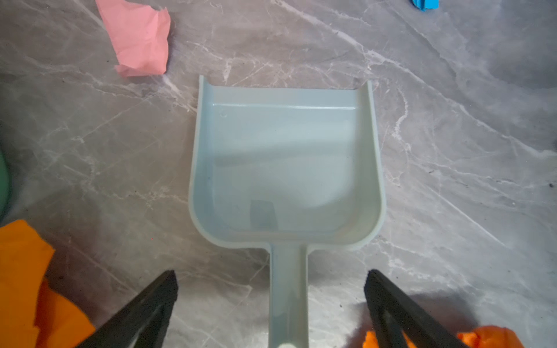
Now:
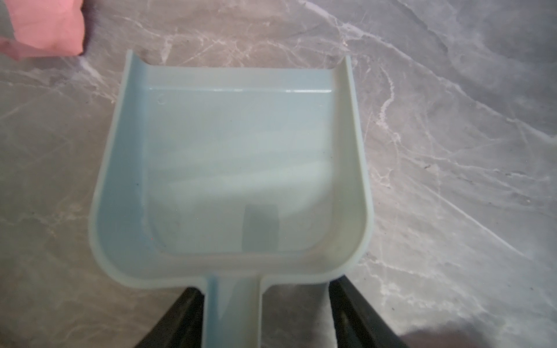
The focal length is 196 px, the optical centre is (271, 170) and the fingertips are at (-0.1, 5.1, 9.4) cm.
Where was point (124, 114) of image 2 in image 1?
[202, 123]
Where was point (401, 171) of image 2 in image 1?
[410, 174]
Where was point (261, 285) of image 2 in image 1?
[307, 249]
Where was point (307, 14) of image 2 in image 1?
[338, 42]
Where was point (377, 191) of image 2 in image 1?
[389, 189]
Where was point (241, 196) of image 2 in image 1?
[285, 187]
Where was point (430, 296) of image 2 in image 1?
[426, 270]
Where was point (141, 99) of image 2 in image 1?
[209, 112]
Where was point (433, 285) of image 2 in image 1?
[429, 262]
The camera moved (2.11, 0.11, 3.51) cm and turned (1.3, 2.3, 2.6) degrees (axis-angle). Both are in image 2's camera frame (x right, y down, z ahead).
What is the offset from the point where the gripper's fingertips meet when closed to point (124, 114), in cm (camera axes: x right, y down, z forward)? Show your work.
Same point in image 1: (202, 123)
Lens distortion: small
Without the rotation = (202, 123) rotated by (-1.3, -2.3, -2.6) degrees = (191, 130)
Disparity in x = 191 - 124 = 67 px
Pixels from centre = 191 - 271 = -80 px
Depth = (focal length * move right - pixels from centre * move ahead) / disparity = (196 * 2.11 - (-80) * 3.51) / 67 = (413.56 - (-280.8)) / 67 = 694.36 / 67 = 10.4 cm
Right of the camera ≈ -7.8 cm
Down from the camera ≈ -2.8 cm
From the fingertips = (right, down, depth) - fingertips = (-7.8, -2.8, 10.4) - (-0.1, 5.1, 9.4) = (-7.7, -7.9, 1.0) cm
Would the fingertips close on that exact spot? no
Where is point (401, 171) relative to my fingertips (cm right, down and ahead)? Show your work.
Same point in image 1: (410, 174)
Lens distortion: small
Without the rotation = (410, 174) rotated by (-1.3, -2.3, -2.6) degrees = (399, 172)
Disparity in x = 399 - 401 = -2 px, too small to triangulate
Depth by eye ≈ 11.7 cm
Right of the camera = (x - centre x) * depth / focal length = (401 - 271) * 11.7 / 196 = 7.8 cm
Down from the camera = (y - centre y) * depth / focal length = (171 - 170) * 11.7 / 196 = 0.1 cm
From the fingertips = (right, down, depth) - fingertips = (7.8, 0.1, 11.7) - (-0.1, 5.1, 9.4) = (7.9, -5.0, 2.3) cm
Would the fingertips close on that exact spot? no
